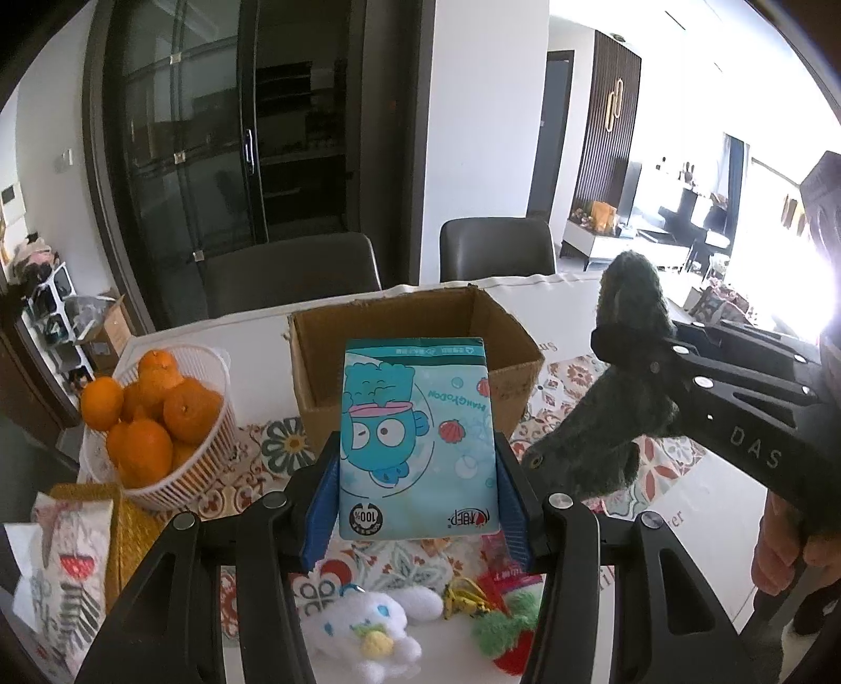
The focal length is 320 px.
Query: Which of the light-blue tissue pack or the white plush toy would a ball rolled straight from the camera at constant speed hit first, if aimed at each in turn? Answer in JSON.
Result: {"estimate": "the light-blue tissue pack"}
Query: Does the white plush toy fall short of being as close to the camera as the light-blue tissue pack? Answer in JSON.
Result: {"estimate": "yes"}
